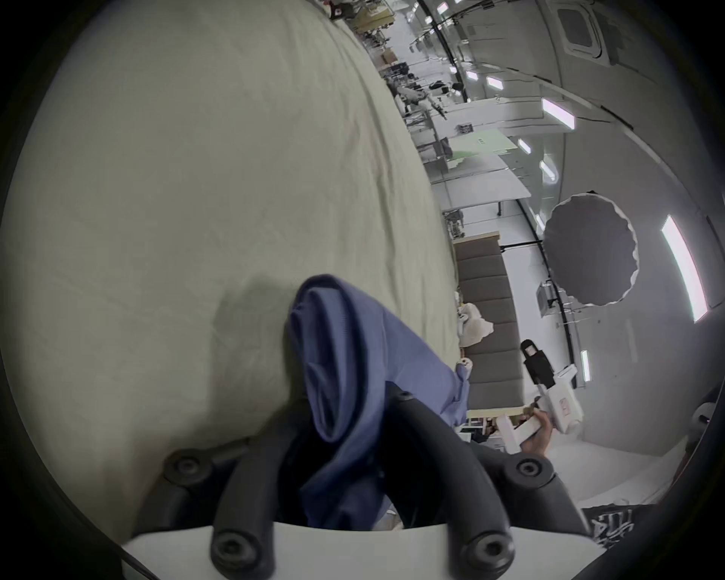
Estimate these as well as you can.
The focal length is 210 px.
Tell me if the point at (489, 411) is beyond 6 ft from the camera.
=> No.
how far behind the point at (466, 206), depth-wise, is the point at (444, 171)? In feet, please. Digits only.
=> 2.4
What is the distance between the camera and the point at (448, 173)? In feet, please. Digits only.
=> 10.8
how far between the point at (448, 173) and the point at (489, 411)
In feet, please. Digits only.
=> 12.4
